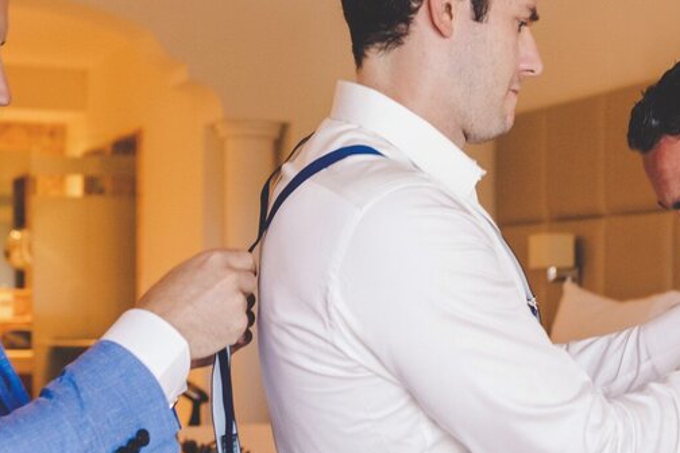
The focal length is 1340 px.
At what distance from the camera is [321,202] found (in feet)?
4.19

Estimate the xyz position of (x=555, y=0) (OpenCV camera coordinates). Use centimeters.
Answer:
(100, -104, 624)

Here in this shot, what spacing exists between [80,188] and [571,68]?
5706mm

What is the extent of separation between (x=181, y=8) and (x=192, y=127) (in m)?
1.76

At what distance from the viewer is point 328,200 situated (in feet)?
4.18

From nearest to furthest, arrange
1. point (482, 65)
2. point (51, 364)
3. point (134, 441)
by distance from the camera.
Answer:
point (134, 441) → point (482, 65) → point (51, 364)

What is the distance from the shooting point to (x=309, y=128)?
280 inches

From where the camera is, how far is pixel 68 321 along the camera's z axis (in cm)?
1015

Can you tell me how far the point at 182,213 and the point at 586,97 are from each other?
3532 millimetres

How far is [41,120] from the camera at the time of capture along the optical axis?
12.4 metres

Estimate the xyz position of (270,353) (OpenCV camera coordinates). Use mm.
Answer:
(-69, 128, 1351)

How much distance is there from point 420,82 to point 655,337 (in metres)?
0.54

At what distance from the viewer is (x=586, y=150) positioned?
5733mm

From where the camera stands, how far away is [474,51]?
1405 mm

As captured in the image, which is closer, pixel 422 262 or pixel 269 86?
pixel 422 262

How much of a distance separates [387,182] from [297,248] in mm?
110

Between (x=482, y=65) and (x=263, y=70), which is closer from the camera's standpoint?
(x=482, y=65)

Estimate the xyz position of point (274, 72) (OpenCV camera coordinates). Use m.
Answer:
(-0.33, -0.78, 6.93)

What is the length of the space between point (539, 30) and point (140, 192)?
14.4ft

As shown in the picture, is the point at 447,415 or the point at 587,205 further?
the point at 587,205

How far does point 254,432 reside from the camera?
6.07 metres

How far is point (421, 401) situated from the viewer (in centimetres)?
125

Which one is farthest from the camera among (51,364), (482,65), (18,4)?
(51,364)
